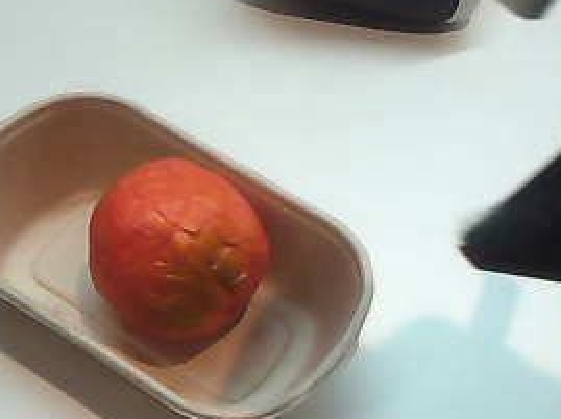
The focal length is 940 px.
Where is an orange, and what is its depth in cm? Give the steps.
Location: (180, 240)
Edge pixels: (112, 186), (241, 315)
Apparent span = √((241 − 112)² + (315 − 186)²) = 182 px
True span ≈ 7.5 cm
Depth = focal length × true span ÷ apparent span = 940 × 7.5 ÷ 182 = 38.7 cm
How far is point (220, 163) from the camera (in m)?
0.42
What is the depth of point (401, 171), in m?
0.49
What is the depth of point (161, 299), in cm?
37.7
